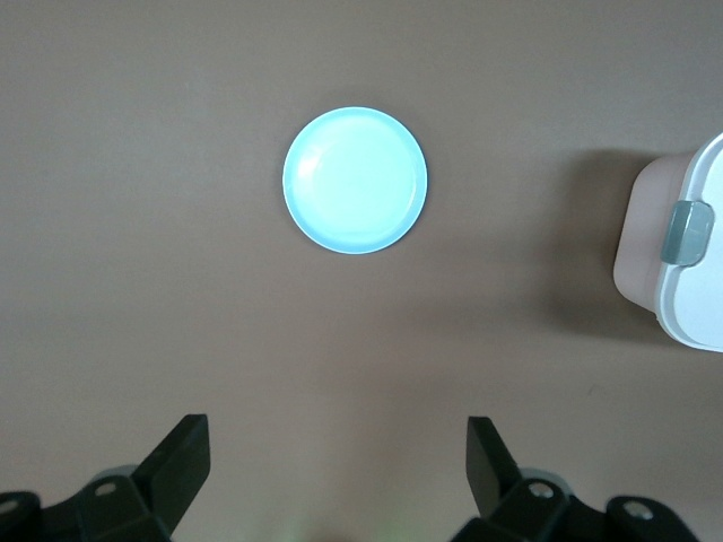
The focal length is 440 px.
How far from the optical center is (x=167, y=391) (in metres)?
0.641

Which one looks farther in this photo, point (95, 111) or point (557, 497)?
point (95, 111)

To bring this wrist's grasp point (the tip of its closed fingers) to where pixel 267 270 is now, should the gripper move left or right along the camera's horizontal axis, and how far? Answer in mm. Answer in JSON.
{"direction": "left", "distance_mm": 125}

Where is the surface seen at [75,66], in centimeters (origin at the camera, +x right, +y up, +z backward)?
(-37.1, 26.9, -55.5)

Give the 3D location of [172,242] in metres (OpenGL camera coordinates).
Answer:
(-0.265, 0.046, -0.599)

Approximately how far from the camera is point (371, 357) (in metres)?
0.632

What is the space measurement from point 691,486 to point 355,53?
0.809 meters

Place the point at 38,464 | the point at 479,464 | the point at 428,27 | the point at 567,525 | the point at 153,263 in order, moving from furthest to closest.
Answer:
the point at 38,464 → the point at 153,263 → the point at 428,27 → the point at 479,464 → the point at 567,525

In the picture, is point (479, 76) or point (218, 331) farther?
point (218, 331)

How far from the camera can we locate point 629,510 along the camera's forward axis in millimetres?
96

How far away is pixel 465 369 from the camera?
25.04 inches

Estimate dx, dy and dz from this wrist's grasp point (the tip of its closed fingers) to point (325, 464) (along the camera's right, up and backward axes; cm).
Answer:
(-4.9, -22.6, -50.1)

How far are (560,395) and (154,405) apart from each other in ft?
1.977

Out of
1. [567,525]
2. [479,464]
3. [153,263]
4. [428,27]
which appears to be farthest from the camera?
[153,263]

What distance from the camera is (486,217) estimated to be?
1.949 ft

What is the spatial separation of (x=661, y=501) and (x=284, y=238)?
70.7cm

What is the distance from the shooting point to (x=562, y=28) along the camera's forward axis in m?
0.548

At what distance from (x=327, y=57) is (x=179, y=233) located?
0.304m

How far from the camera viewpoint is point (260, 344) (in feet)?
2.059

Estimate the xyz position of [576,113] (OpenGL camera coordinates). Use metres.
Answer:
(0.277, 0.212, -0.568)

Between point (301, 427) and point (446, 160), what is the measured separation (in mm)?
436

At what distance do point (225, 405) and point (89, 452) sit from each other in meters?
0.226

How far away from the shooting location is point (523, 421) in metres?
0.652

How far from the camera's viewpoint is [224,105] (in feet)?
1.853

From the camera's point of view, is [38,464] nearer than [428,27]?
No

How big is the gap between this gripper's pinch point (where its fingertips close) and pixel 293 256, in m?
0.457

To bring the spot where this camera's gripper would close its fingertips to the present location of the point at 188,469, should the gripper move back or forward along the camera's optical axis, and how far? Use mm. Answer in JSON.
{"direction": "back", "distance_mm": 30}
